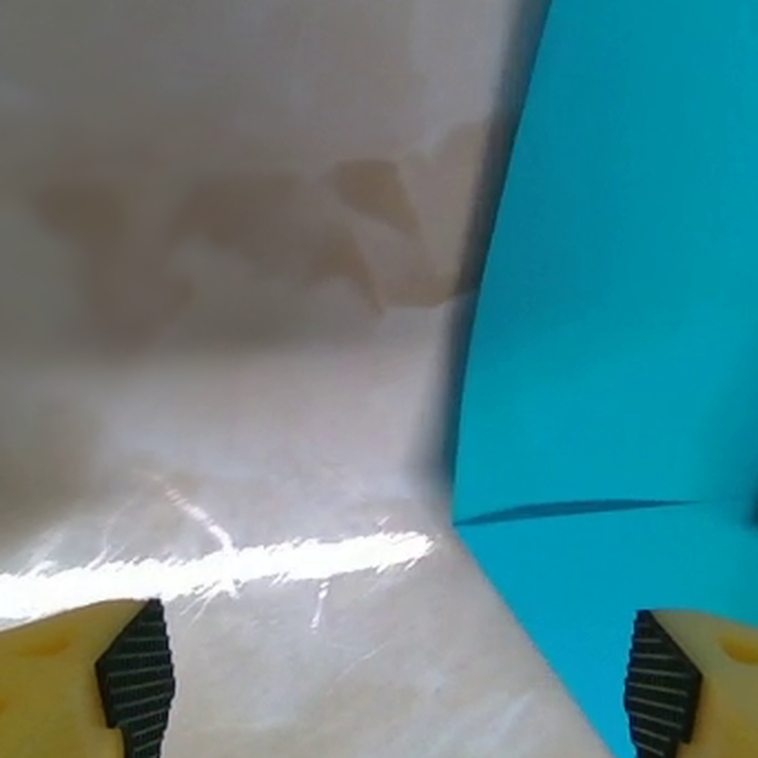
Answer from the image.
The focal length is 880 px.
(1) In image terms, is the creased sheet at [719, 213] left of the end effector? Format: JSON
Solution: {"answer": false}
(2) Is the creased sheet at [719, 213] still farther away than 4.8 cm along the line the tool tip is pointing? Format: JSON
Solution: {"answer": true}
